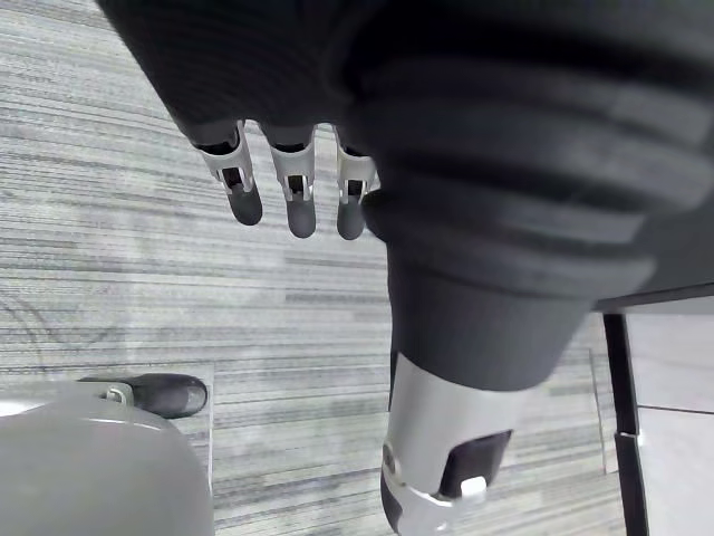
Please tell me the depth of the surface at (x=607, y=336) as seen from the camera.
about 39.5 in
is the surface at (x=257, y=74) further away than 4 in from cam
no
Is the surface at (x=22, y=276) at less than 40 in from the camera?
yes
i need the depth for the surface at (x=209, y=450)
about 22.4 in
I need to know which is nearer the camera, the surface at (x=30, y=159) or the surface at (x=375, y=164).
the surface at (x=375, y=164)
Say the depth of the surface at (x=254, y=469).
about 23.3 in
